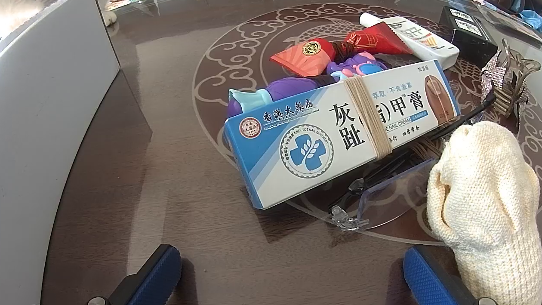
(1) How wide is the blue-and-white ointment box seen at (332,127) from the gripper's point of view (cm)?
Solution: Looks like 4.1 centimetres.
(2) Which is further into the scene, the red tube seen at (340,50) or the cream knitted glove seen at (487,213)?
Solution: Farther: the red tube
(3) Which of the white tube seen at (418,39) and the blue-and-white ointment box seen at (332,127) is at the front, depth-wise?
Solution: The closer one is the blue-and-white ointment box.
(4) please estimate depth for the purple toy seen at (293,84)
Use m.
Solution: Roughly 0.138 metres.
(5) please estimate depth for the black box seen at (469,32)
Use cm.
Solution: Around 20.7 centimetres.
